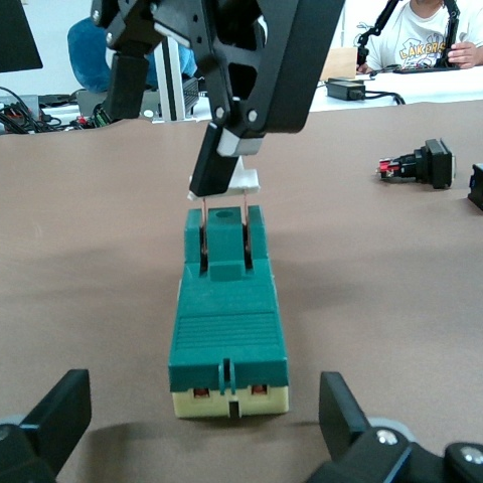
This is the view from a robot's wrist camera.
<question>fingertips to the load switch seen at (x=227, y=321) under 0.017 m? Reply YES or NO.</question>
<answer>NO</answer>
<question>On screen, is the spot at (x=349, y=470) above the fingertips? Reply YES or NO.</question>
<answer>NO</answer>
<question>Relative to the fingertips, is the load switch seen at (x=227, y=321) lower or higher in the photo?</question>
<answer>higher</answer>
